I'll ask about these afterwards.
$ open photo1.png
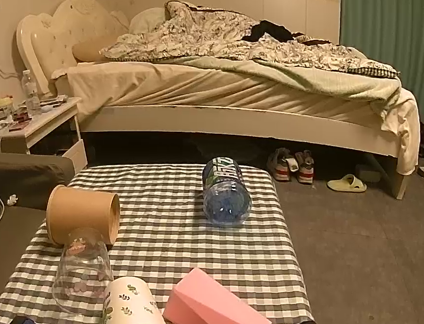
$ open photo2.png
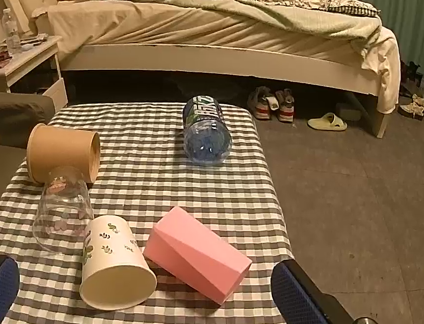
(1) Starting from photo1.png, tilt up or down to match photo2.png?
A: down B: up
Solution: A
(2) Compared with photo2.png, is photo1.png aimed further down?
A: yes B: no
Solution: B
